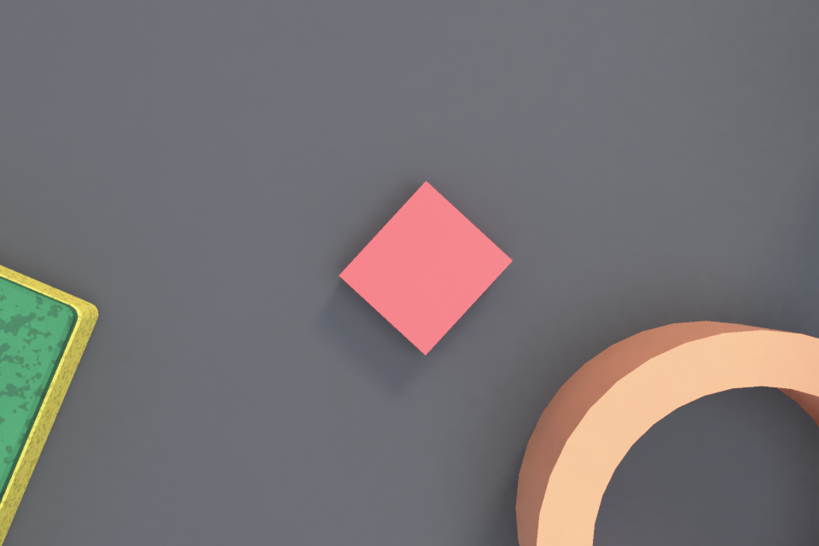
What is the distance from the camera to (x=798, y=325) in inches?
11.83

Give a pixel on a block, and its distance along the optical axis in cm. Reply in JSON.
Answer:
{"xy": [426, 268], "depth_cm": 28.5}

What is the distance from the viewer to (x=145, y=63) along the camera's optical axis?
301 mm

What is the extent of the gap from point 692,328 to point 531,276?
0.046 metres

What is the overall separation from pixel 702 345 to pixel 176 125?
0.486 feet

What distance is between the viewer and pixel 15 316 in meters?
0.275

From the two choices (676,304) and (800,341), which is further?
(676,304)

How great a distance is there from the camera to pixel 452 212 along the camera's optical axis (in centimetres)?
28.5

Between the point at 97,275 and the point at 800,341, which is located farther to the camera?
the point at 97,275

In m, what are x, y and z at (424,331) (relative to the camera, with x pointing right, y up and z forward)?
(0.004, -0.015, 0.285)

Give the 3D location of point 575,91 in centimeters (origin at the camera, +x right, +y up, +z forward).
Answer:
(4.4, 4.9, 30.1)

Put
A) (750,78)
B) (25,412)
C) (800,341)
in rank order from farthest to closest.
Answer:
(750,78)
(25,412)
(800,341)

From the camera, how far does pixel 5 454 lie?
0.903 ft

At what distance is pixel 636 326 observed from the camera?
11.83 inches

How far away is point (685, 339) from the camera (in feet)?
0.847

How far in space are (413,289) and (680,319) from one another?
74mm

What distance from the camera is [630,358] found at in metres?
0.268

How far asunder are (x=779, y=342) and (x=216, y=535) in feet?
0.504
